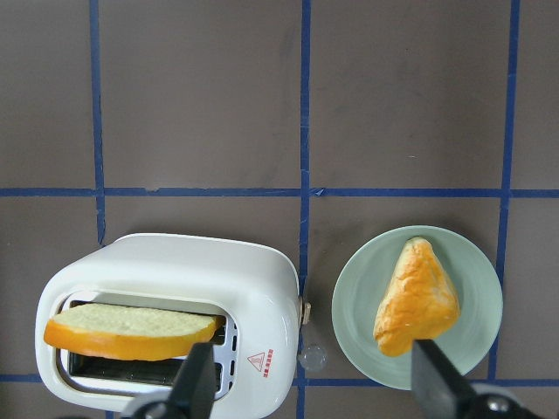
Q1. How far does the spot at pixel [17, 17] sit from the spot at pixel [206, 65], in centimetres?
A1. 22.3 cm

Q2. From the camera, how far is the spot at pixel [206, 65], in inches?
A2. 18.1 in

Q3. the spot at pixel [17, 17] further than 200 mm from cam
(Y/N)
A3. Y

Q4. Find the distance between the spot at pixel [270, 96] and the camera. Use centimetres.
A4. 46.3 cm

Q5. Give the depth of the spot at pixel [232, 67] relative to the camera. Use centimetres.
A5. 45.9 cm

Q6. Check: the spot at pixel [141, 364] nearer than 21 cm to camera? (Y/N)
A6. N

